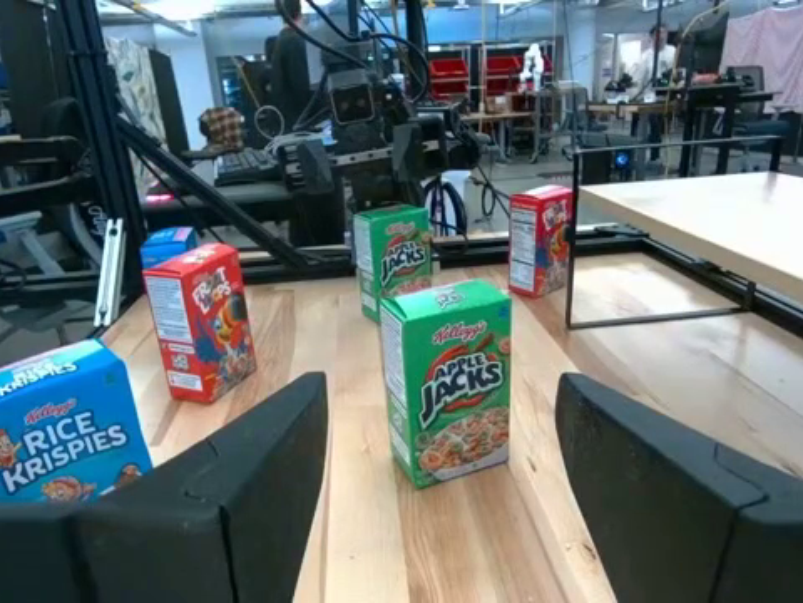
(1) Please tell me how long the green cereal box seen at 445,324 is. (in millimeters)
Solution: about 127 millimeters
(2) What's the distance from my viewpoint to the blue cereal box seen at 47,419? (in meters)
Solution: about 0.265 meters
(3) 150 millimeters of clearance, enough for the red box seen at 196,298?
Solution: yes
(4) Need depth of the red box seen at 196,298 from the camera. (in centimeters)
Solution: about 44.0 centimeters
